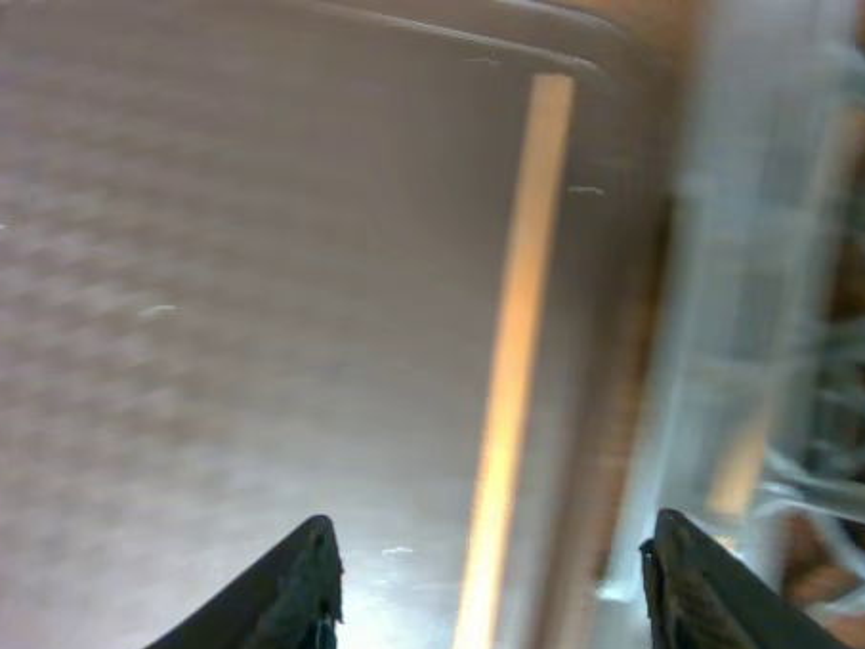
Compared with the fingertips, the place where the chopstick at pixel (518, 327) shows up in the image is higher.
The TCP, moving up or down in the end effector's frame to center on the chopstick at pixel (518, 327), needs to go 22 millimetres down.
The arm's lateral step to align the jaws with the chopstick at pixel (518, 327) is 12 millimetres right.
